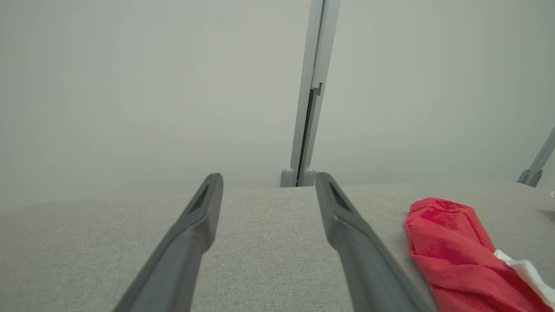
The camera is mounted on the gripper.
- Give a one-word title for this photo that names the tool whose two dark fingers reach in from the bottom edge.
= Gripper
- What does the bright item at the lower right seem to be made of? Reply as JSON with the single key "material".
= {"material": "fabric"}
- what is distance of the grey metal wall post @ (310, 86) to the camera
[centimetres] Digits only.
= 66.0
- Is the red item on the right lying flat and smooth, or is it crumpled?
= It is crumpled.
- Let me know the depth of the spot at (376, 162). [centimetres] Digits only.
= 80.5
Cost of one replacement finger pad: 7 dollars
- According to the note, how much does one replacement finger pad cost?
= One replacement finger pad costs 7 dollars.
